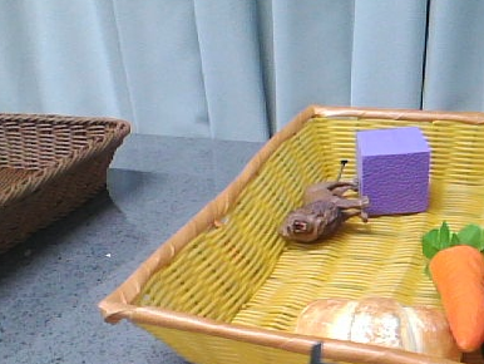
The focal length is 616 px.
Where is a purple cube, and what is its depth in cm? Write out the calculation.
Pixel: (392, 171)
Edge pixels: (393, 128), (393, 213)
Apparent span = 213 − 128 = 85 px
True span ≈ 8.1 cm
Depth = focal length × true span / apparent span = 616 × 8.1 / 85 = 58.7 cm
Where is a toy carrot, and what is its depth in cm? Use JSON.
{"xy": [468, 290], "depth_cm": 35.6}
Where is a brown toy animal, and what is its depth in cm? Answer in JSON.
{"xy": [316, 212], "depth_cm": 51.6}
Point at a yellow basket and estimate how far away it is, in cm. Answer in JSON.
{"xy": [210, 231], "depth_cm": 45.7}
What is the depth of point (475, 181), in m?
0.62
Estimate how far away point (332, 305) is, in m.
0.36
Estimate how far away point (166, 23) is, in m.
0.78
